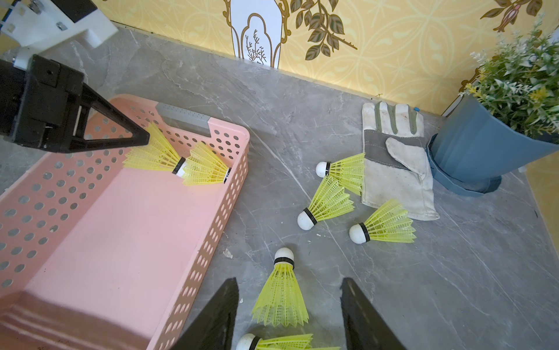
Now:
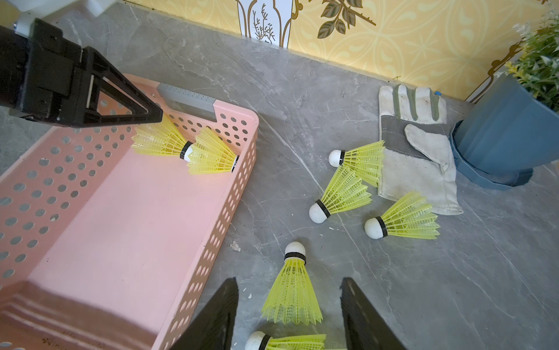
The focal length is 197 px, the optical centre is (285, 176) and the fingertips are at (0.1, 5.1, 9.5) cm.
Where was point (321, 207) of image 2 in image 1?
[308, 214]
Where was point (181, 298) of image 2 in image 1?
[175, 301]
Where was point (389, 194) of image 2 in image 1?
[371, 202]
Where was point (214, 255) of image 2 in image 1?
[207, 262]
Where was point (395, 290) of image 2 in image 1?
[378, 292]
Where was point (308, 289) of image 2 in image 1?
[296, 293]
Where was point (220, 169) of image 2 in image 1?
[213, 180]
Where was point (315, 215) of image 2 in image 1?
[302, 222]
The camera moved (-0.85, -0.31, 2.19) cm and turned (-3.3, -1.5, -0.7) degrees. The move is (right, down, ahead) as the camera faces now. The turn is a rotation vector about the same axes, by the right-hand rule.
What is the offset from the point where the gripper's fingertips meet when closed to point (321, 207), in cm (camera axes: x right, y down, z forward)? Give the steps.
Match in image 1: (308, 214)
Lens distortion: small
With the camera's turn undone = (308, 214) rotated by (3.3, 1.5, 0.7) degrees = (313, 203)
Disparity in x = 313 - 321 = -8 px, too small to triangulate
Depth: about 26.7 cm
Right of the camera: about 4.9 cm
Down from the camera: about 3.8 cm
Offset = (right, down, depth) - fingertips = (4.9, 3.8, 26.7) - (0.1, 5.1, 9.5) = (4.8, -1.3, 17.2) cm
Would the fingertips close on that exact spot? no
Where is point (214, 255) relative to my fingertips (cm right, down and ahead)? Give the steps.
Match in image 1: (207, 262)
Lens distortion: small
With the camera's turn undone = (207, 262) rotated by (3.3, 1.5, 0.7) degrees = (214, 247)
Disparity in y = 247 - 255 = -8 px, too small to triangulate
Depth: about 23.6 cm
Right of the camera: about -8.6 cm
Down from the camera: about 8.9 cm
Offset = (right, down, depth) - fingertips = (-8.6, 8.9, 23.6) - (0.1, 5.1, 9.5) = (-8.7, 3.8, 14.1) cm
Would the fingertips close on that exact spot? no
